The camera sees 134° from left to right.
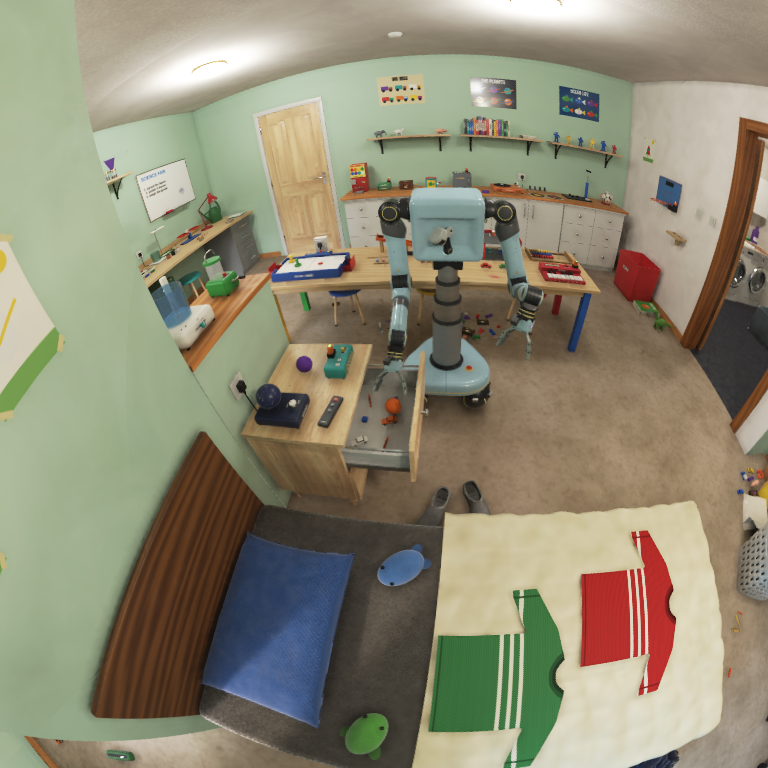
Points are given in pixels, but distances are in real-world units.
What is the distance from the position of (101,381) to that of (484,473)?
164.0cm

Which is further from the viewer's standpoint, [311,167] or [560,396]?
[311,167]

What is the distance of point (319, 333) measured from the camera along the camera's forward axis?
267.2 centimetres

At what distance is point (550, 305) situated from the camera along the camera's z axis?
2.68 metres

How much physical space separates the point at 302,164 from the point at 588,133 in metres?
3.42

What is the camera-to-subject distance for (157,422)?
762 millimetres

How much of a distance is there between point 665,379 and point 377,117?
3.80 meters

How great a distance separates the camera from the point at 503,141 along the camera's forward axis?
2778mm

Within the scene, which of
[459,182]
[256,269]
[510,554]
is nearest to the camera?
[510,554]

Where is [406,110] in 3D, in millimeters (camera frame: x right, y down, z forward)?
(246, -2989, 2712)

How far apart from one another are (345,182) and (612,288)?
3.31 meters

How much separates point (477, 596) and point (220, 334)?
1237 millimetres

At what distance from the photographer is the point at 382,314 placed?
278.0 centimetres

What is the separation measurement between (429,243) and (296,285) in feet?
3.78

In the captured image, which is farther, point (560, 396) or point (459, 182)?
point (459, 182)

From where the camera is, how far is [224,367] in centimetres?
107.8

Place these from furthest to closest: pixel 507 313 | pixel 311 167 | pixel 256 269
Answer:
pixel 256 269
pixel 311 167
pixel 507 313

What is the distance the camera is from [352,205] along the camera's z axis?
321.3cm

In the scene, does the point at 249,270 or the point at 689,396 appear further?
the point at 249,270

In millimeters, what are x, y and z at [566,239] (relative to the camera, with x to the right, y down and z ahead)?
(2037, -1613, 3030)

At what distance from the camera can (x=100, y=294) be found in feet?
1.78

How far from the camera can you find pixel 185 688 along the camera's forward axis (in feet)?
1.97

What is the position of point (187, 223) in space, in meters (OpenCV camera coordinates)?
(-2.470, -2.018, 3.272)
